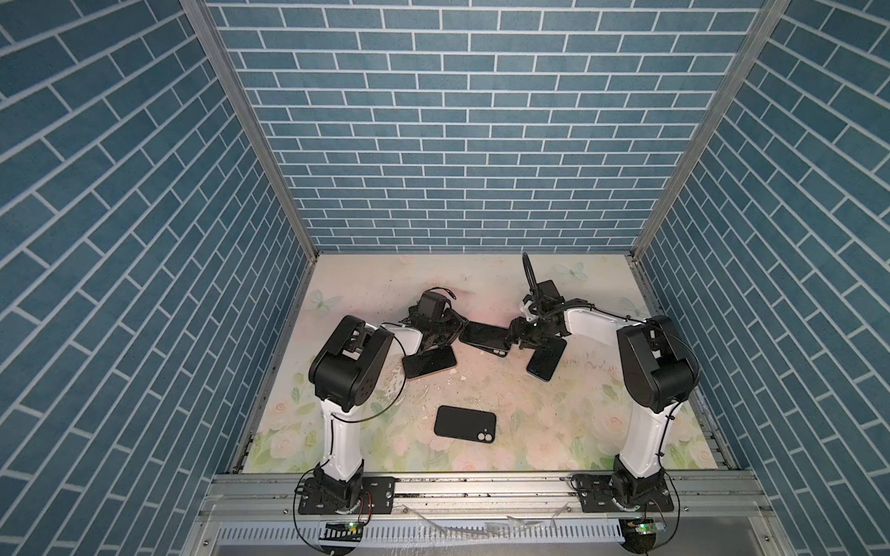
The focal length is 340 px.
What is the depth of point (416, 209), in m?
1.13
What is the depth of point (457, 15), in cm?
72.6
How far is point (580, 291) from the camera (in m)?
1.16
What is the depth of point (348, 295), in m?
1.11
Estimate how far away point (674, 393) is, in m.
0.53
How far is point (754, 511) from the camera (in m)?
0.74
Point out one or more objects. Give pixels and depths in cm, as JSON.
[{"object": "black phone case", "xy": [453, 421], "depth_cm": 85.4}, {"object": "aluminium front rail", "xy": [219, 497], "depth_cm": 75.7}, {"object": "blue-edged black phone", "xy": [542, 365], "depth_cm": 96.7}, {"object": "white slotted cable duct", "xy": [225, 533], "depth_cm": 71.2}]
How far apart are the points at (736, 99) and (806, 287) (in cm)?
49.1
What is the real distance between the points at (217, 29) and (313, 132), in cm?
26.6
